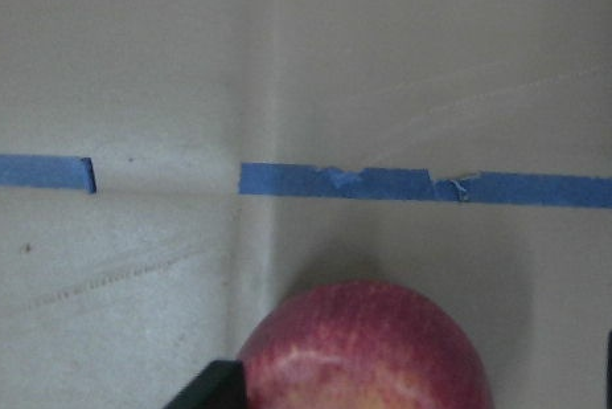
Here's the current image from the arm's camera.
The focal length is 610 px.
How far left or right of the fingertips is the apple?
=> Should be 1.5 centimetres to the left.
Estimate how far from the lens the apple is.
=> Estimated at 14.8 centimetres.
